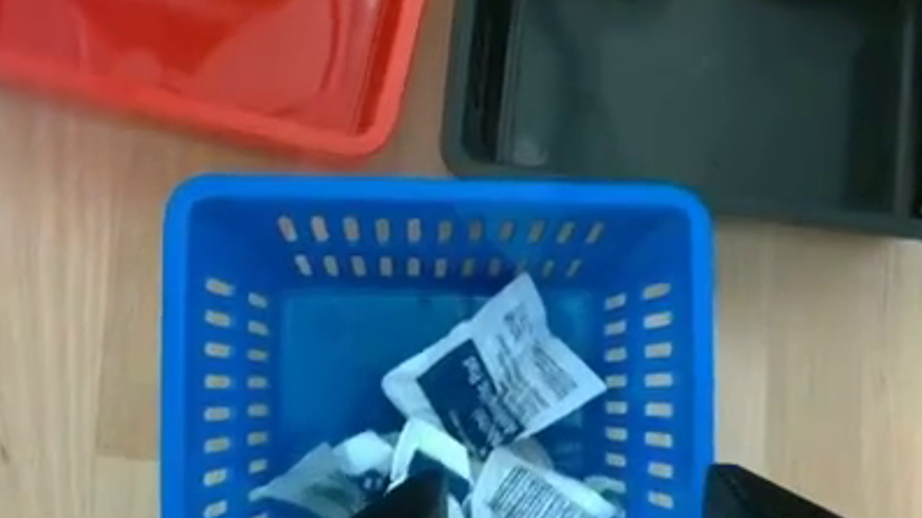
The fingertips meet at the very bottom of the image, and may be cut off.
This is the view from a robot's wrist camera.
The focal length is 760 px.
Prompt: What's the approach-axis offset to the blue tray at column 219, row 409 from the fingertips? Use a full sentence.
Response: Along where the gripper points, the separation between its tips and the blue tray at column 219, row 409 is 2.2 inches.

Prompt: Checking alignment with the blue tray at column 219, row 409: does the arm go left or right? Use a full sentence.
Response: The side of the gripper that the blue tray at column 219, row 409 is on is the left.

